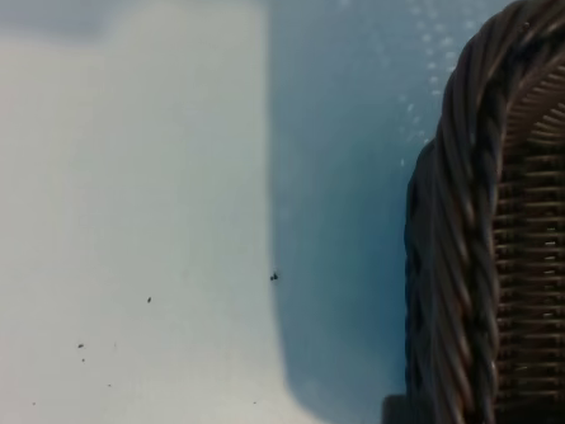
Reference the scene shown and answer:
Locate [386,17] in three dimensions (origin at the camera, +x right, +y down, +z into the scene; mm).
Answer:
(34, -63, 210)

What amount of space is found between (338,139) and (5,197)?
10.0 cm

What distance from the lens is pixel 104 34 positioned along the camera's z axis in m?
0.198

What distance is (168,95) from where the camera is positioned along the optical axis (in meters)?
0.200

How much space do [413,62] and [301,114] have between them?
0.041 metres

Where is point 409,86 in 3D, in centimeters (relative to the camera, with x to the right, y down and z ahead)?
(4.2, -4.1, 21.3)

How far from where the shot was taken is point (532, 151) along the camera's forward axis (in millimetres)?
207

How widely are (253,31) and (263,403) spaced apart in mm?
119

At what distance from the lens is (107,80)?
0.197 meters

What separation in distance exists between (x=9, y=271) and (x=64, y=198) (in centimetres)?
2.7

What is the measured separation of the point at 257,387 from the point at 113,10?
0.407ft

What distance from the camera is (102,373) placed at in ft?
0.684

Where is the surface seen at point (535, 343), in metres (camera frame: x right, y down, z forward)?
(0.084, 0.044, 0.214)

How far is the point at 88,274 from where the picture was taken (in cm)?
20.4

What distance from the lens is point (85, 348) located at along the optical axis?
0.681ft

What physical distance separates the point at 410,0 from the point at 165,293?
12.2 centimetres

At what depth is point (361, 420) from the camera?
22.6cm

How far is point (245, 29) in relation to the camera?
20.3 centimetres
